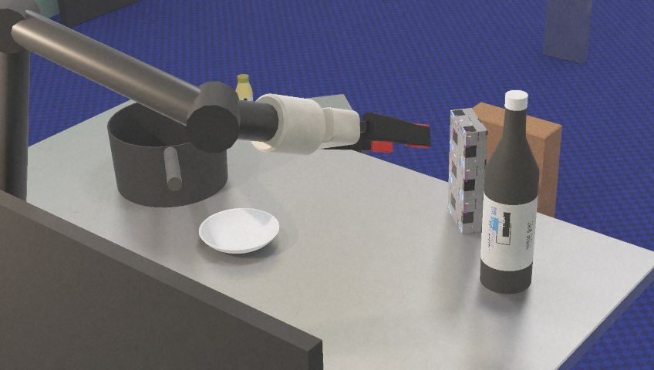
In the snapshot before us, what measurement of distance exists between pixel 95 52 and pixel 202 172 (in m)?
0.716

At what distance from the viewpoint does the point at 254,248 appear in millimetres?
1699

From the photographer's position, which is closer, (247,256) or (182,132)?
(247,256)

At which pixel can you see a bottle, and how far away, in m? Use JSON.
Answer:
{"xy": [510, 205], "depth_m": 1.539}

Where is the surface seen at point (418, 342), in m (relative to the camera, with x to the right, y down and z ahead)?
(0.125, 0.216, 1.517)

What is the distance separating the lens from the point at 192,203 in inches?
73.51

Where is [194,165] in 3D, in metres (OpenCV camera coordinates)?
(-0.219, -0.033, 1.836)

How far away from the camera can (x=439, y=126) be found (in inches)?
153.35

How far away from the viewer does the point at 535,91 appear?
4132mm

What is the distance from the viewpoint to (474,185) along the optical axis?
1716 mm

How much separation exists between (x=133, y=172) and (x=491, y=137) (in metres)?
1.450

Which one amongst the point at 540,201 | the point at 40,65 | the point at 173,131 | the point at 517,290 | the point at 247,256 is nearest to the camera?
the point at 517,290

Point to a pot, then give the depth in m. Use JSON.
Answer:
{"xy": [150, 162], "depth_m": 1.816}

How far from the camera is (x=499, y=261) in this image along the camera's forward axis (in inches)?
62.53

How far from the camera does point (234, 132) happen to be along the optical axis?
3.528ft

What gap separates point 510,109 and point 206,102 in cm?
56.3

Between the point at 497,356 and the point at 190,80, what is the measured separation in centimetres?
299.6

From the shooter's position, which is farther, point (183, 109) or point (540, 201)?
point (540, 201)

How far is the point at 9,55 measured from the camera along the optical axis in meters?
1.217
